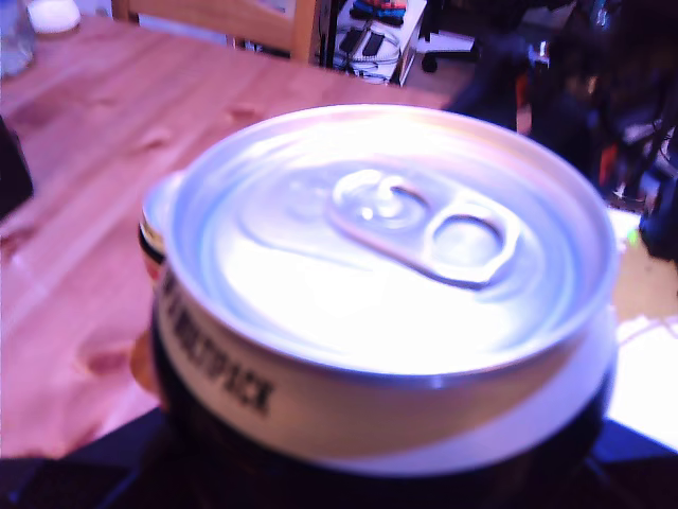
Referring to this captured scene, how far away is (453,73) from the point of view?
8.012 ft

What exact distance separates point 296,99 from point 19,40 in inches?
12.12

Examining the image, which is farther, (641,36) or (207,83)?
(207,83)

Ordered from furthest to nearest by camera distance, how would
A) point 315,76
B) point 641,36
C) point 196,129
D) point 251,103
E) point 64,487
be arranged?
1. point 315,76
2. point 251,103
3. point 196,129
4. point 641,36
5. point 64,487

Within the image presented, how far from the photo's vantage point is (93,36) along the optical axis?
623mm

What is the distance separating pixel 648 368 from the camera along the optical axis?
350 millimetres

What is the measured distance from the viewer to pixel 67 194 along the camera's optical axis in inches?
16.29

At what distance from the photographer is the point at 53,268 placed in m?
0.357

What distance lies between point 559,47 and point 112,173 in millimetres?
376

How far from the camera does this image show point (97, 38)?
2.035 feet

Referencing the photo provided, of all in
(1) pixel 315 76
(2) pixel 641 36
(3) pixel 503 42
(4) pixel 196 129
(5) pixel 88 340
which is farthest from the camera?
(1) pixel 315 76

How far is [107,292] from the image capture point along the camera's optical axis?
0.348 metres

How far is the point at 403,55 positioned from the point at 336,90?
47.31 inches

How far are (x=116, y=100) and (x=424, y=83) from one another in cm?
203.4

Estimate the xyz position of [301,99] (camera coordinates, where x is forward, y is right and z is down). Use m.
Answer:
(0.576, -0.054, -0.194)

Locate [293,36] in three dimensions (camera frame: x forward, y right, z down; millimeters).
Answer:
(702, -76, -326)

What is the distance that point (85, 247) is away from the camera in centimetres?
37.5

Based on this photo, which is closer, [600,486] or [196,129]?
[600,486]

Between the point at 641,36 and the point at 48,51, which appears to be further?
the point at 48,51

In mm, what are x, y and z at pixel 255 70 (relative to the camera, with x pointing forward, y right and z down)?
(613, -115, -242)

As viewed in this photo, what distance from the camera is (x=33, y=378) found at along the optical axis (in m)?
0.296

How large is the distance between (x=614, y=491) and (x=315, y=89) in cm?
58.6
